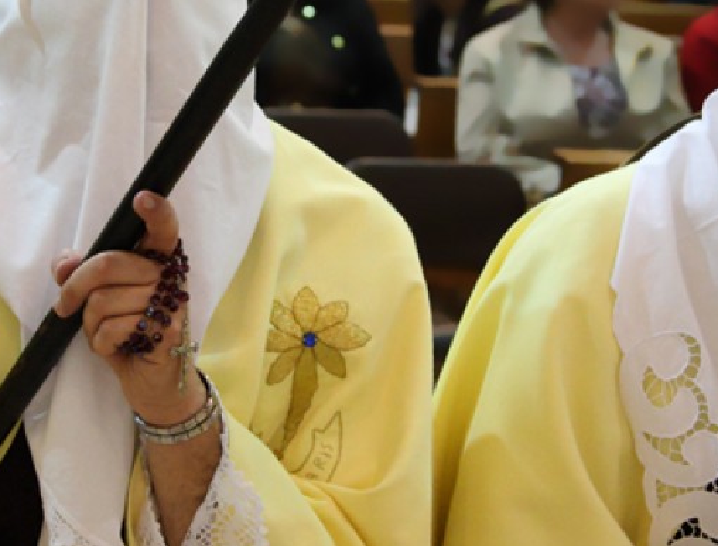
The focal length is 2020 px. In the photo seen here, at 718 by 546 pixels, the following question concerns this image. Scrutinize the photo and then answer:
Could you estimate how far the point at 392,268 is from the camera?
2.26m

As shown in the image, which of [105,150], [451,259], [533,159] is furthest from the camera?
[533,159]

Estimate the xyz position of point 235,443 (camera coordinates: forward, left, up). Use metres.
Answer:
(2.07, 0.13, -0.17)

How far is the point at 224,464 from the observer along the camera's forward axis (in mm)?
2038

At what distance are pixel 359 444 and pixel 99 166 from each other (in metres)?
0.43

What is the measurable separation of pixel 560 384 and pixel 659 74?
3403mm

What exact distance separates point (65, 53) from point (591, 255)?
0.64 m

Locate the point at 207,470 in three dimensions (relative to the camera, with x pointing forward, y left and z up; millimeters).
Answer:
(2048, 154, -200)

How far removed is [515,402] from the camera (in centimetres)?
225

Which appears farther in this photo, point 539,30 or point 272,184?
point 539,30

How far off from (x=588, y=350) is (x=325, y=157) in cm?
38

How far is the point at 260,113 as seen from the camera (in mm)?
2281

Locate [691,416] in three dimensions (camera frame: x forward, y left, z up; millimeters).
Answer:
(2245, -372, -160)

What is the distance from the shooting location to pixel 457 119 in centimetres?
560

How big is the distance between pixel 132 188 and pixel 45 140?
0.76 ft

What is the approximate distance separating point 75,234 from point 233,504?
0.32 metres

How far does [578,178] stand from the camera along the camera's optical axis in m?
5.06

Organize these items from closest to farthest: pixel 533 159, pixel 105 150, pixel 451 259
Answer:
pixel 105 150 < pixel 451 259 < pixel 533 159

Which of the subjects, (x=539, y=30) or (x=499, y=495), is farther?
(x=539, y=30)

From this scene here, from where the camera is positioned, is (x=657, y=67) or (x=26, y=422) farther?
(x=657, y=67)

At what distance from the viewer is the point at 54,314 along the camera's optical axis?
1.95m

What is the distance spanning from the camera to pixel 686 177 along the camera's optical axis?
2.32m

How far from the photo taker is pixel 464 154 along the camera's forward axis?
5398 mm
